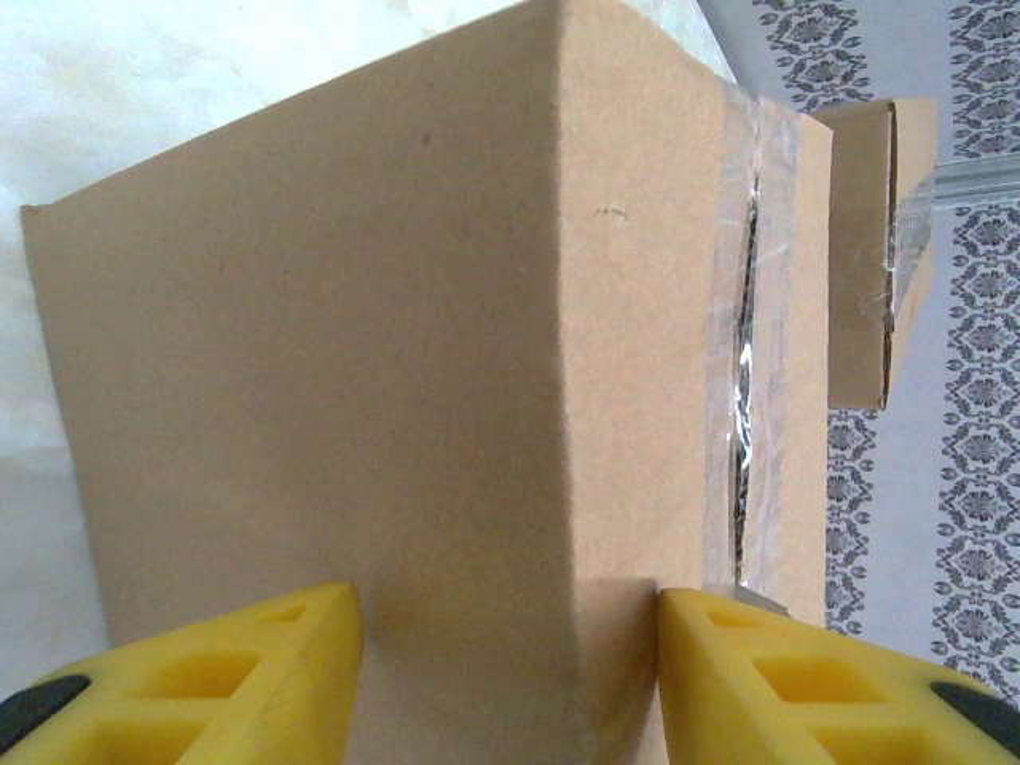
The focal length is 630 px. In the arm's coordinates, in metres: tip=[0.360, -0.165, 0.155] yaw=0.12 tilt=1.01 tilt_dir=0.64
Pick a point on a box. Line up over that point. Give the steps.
Box: pixel (883, 139)
Spot straight below the gripper: (504, 616)
Offset right in the picture ≈ 0.218 m
Offset up in the picture ≈ 0.132 m
Picture right, in the arm's axes = (cos(yaw), sin(yaw)) = (cos(0.12), sin(0.12)) = (0.993, 0.120)
Picture up, in the arm's axes = (-sin(yaw), cos(yaw)) = (-0.120, 0.993)
Move = offset right * picture right + offset up * picture up = 0.218 * (0.993, 0.120) + 0.132 * (-0.120, 0.993) = (0.201, 0.157) m
Goal = tip + move = (0.360, -0.165) + (0.201, 0.157) = (0.561, -0.008) m
Distance to move = sqrt(0.201^2 + 0.157^2) = 0.255 m
Lined up already (within 0.02 m)? 0.255 >= 0.02, so no
